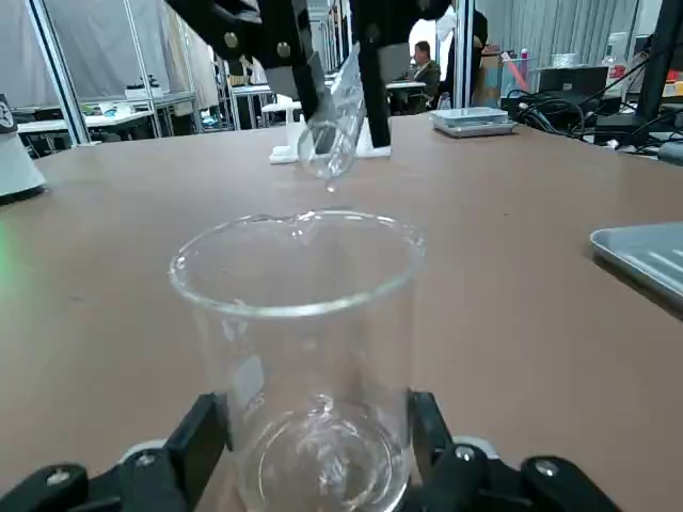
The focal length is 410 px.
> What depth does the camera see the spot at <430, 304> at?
about 27.6cm
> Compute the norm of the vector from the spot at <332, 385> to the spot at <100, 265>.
about 31.6cm
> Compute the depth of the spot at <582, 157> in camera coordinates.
about 63.1cm
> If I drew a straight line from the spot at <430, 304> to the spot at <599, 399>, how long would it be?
about 11.1cm
